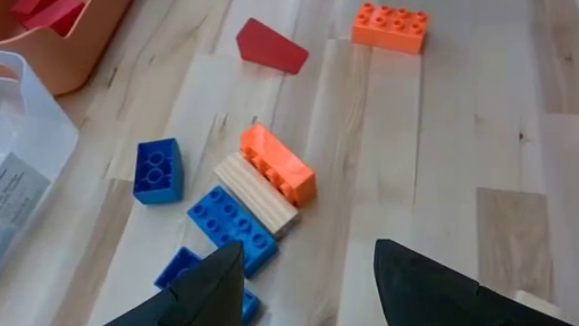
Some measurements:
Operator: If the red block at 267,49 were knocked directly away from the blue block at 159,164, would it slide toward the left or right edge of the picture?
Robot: right
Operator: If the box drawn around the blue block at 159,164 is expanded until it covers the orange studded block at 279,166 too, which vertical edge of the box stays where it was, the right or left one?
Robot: left
